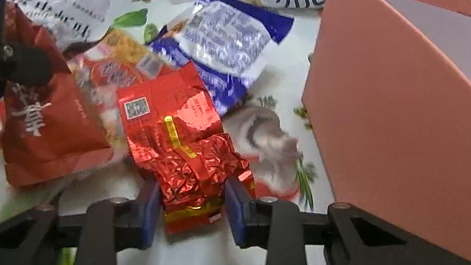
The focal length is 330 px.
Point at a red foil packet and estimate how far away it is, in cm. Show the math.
Location: (170, 119)
Edges: (140, 167), (222, 129)
Apparent size = sqrt((222 - 140)^2 + (167 - 129)^2) = 90 px
True size ≈ 4.3 cm
Distance from the camera = focal length * true size / apparent size = 330 * 4.3 / 90 = 15.8 cm
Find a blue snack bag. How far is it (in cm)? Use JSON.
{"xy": [230, 38], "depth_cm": 26.9}
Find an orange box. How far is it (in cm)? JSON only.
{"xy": [415, 72], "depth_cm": 11.5}
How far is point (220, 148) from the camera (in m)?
0.15
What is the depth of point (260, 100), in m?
0.27
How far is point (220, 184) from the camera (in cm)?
14.3
